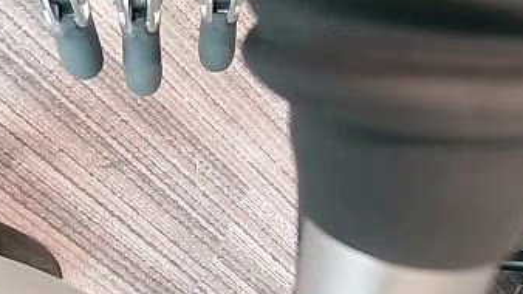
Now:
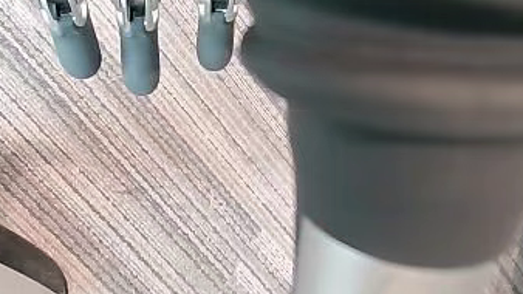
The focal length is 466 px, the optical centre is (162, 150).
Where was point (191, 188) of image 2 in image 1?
[175, 154]
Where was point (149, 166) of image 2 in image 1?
[130, 136]
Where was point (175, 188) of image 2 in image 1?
[159, 155]
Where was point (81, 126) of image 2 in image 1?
[54, 101]
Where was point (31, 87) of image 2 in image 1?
out of view
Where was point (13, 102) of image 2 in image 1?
out of view
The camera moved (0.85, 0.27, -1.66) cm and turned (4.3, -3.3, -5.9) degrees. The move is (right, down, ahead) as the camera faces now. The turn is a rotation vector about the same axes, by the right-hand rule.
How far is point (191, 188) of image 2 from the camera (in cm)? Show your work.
Match in image 1: (175, 154)
Lens distortion: small
Corrected for the turn = (175, 154) rotated by (-4.3, 3.3, 5.9) degrees = (200, 192)
Shift in x = 200 − 191 = 9 px, too small to triangulate
Estimated depth ≈ 48.8 cm
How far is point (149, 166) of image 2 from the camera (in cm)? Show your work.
Match in image 1: (130, 136)
Lens distortion: small
Corrected for the turn = (130, 136) rotated by (-4.3, 3.3, 5.9) degrees = (157, 169)
Shift in x = 157 − 149 = 8 px, too small to triangulate
Estimated depth ≈ 47.1 cm
